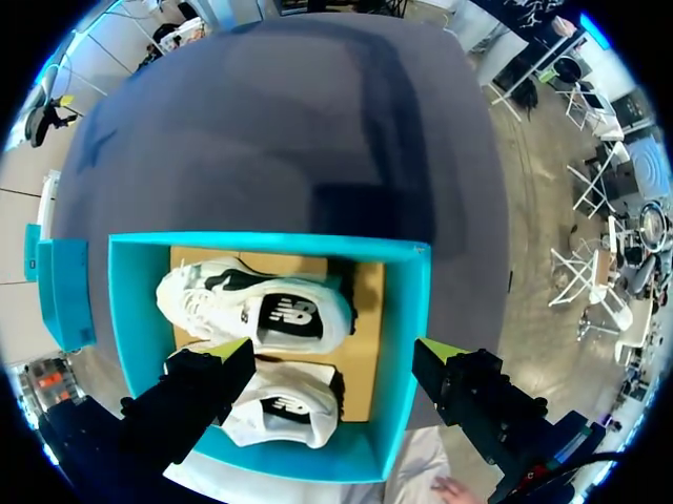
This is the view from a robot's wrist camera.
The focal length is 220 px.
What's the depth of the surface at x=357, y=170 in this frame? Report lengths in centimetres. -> 31.2cm from the camera.
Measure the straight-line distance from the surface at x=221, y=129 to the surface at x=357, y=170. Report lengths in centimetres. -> My estimate is 25.9cm.
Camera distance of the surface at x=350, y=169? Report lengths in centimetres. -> About 31.2cm.
